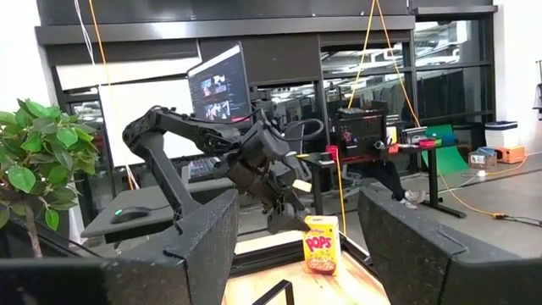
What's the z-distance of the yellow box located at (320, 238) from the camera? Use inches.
Roughly 23.7 inches.
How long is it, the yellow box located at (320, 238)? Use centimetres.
I'd guess 13.1 centimetres.
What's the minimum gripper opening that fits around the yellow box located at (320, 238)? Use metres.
Close to 0.080 metres.
